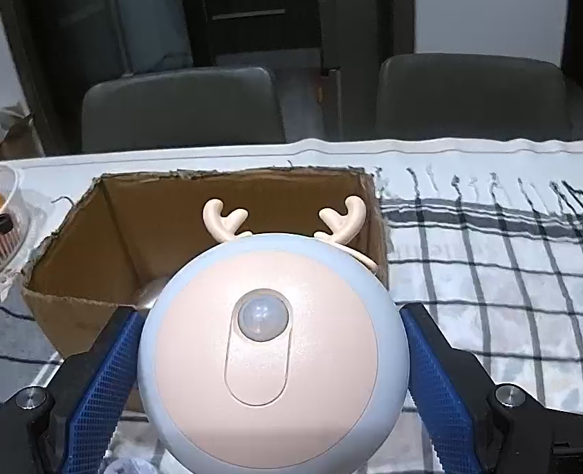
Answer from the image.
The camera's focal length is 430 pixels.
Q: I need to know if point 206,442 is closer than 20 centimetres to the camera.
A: Yep.
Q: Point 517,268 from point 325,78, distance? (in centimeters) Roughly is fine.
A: 147 centimetres.
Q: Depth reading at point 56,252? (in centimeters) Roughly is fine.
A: 28 centimetres.
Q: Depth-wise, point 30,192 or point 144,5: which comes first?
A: Point 30,192.
